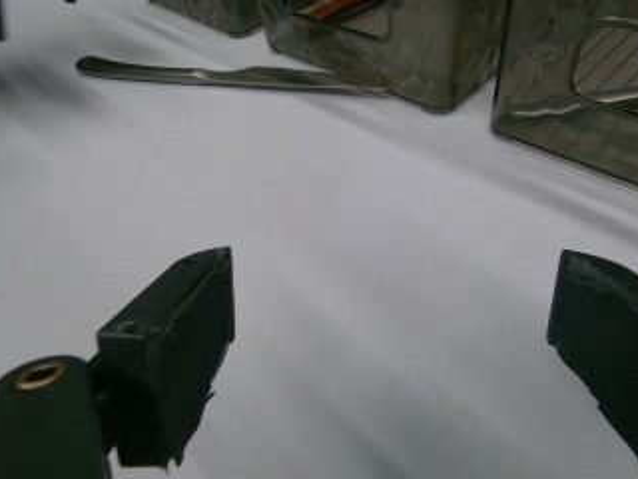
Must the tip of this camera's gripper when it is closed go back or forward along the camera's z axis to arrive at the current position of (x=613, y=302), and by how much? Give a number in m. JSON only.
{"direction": "back", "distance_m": 0.038}

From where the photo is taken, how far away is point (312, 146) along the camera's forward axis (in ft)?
0.719

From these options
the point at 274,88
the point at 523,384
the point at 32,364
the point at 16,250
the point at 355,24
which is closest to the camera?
the point at 32,364

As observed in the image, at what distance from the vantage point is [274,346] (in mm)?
147

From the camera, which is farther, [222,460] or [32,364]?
[222,460]

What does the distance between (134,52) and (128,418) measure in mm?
328

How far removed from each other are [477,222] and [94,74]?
0.279m

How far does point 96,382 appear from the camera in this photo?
65 mm

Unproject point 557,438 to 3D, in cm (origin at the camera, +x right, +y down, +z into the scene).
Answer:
(6.5, 5.4, 11.3)

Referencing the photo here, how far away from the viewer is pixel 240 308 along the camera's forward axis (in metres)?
0.160

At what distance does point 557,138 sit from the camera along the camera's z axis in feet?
0.597

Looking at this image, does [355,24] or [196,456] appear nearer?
[196,456]

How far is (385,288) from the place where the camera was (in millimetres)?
155

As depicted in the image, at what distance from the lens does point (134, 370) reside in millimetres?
64

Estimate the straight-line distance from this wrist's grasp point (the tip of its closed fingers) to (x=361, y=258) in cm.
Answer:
5.5

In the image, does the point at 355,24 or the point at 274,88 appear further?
the point at 355,24

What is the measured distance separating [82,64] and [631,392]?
0.363 metres

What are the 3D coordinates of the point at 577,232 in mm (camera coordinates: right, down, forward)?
(98, -3, 157)

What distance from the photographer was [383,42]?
0.219 metres

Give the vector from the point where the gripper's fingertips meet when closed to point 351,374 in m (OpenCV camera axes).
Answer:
(-0.006, 0.036, 0.024)

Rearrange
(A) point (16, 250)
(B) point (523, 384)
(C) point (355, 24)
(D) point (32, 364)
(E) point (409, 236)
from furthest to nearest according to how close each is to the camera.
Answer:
(C) point (355, 24)
(A) point (16, 250)
(E) point (409, 236)
(B) point (523, 384)
(D) point (32, 364)

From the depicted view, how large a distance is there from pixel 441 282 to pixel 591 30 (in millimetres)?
107

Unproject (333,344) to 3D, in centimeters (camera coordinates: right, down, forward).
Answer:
(0.5, 3.5, 14.4)

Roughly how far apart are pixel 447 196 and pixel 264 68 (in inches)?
6.12

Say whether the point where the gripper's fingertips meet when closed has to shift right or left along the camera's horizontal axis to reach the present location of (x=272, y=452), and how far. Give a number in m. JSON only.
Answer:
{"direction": "left", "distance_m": 0.030}

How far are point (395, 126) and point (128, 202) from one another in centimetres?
13.6

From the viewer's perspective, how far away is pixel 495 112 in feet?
0.649
